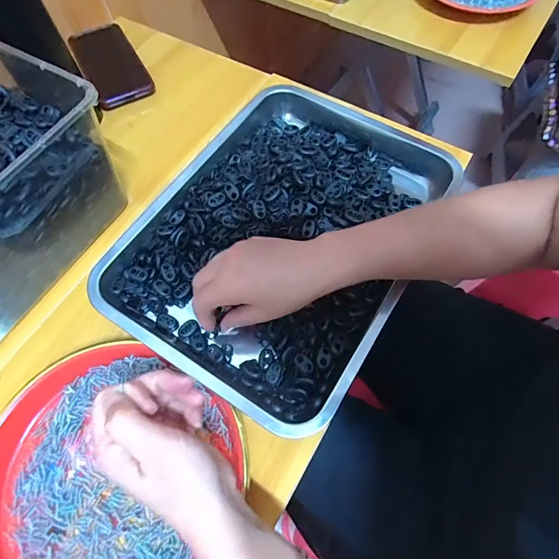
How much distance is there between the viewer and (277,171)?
15.77 inches

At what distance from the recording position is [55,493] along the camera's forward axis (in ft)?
1.02

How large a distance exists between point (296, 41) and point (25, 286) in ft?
4.04

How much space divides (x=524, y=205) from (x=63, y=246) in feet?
1.43

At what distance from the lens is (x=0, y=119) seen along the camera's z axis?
36.9 centimetres

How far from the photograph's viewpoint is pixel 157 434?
0.22m

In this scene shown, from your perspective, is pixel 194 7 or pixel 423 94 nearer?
pixel 194 7

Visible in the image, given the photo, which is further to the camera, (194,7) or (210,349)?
(194,7)

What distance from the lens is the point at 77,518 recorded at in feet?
1.00

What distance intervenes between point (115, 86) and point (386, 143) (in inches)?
23.67

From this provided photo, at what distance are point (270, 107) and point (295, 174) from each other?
16.1 centimetres

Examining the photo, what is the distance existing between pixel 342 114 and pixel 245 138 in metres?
0.13

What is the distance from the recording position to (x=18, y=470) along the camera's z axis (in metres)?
0.32

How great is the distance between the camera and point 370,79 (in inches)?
50.27

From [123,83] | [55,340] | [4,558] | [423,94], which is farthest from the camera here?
[423,94]

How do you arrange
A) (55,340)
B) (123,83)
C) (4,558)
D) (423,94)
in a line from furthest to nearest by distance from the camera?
(423,94)
(123,83)
(55,340)
(4,558)

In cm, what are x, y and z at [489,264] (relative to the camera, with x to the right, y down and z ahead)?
(17.8, -1.3, 30.9)

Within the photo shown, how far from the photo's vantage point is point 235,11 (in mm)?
1212

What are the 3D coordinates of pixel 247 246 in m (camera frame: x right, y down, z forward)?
(-0.027, -0.028, 0.312)

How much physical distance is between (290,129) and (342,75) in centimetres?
102.1

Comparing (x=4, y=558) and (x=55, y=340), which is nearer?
(x=4, y=558)

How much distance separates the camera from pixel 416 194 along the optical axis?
45.3 centimetres

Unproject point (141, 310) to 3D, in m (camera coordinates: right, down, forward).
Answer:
(-0.144, 0.033, 0.381)
